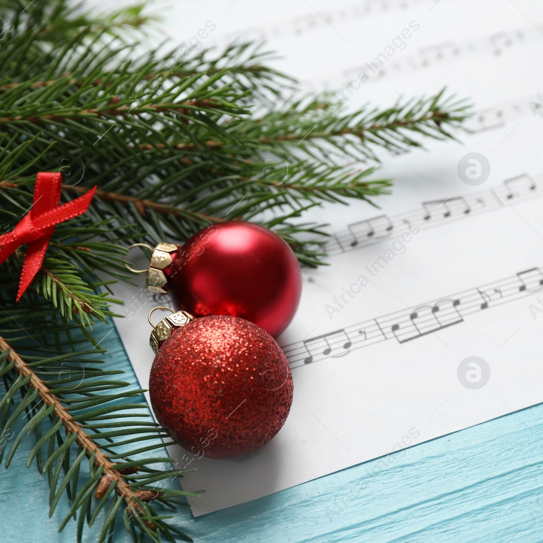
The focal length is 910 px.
* **width of the red glitter christmas ball at 221,387:** 4.0 cm.
* **the red glitter christmas ball at 221,387 depth estimate:** 25.0 cm.
